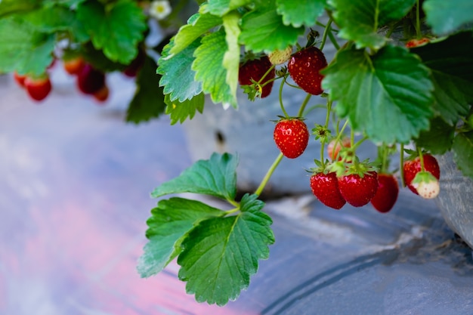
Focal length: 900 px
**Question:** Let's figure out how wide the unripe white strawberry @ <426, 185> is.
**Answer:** around 0.015 metres

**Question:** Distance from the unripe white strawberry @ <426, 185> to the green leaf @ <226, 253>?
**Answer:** around 0.162 metres

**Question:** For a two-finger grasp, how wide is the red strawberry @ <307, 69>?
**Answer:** around 0.026 metres

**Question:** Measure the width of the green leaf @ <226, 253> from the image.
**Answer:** around 0.055 metres

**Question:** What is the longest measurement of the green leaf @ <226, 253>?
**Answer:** around 0.086 metres

